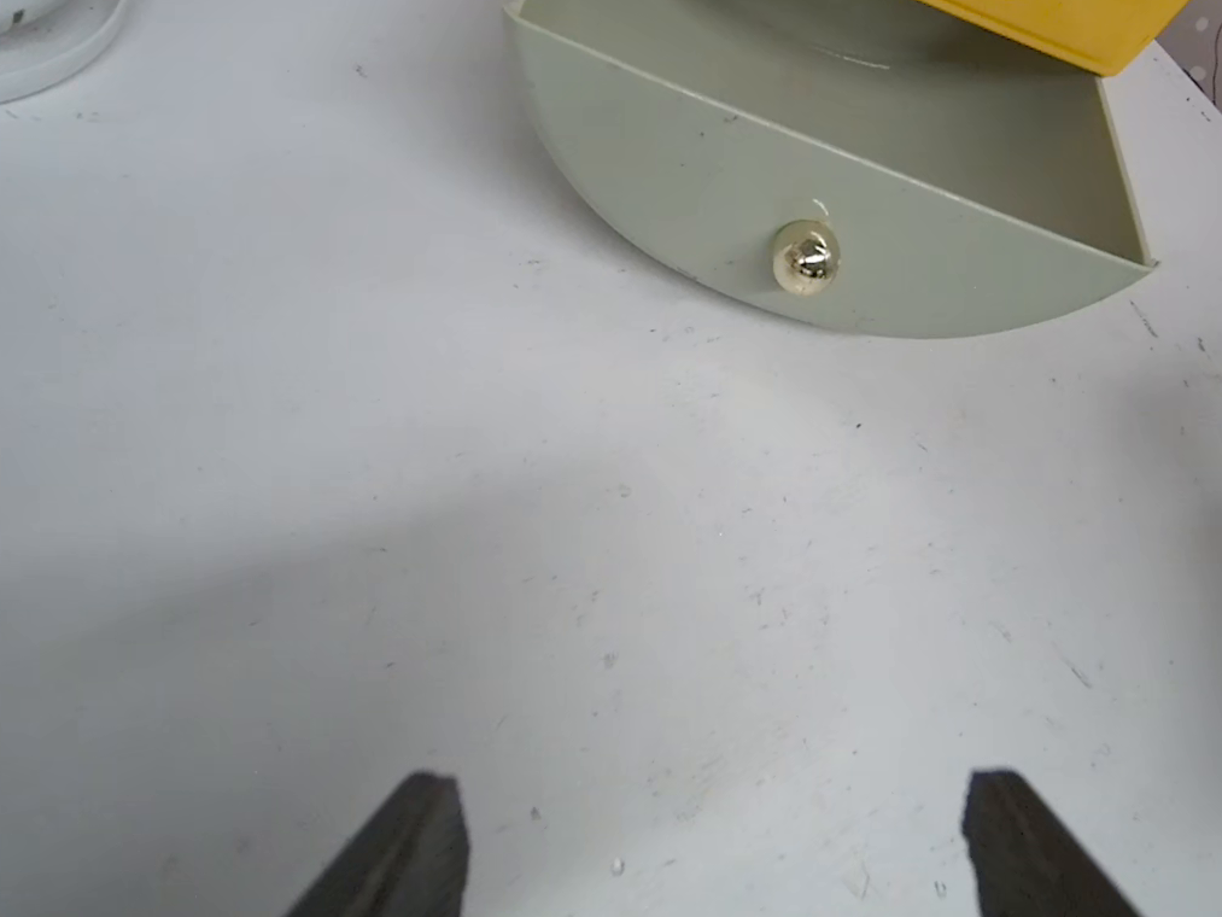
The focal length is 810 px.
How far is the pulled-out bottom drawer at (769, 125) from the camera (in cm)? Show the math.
Actual size: about 21.0 cm
Edge pixels: (510, 17), (1134, 278)
Size in the image = sqrt((1134 - 510)^2 + (278 - 17)^2) = 676 px
Distance from the camera = focal length * actual size / size in the image = 810 * 21.0 / 676 = 25.2 cm
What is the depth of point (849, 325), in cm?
30.3
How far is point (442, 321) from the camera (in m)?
0.28
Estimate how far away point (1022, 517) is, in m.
0.32
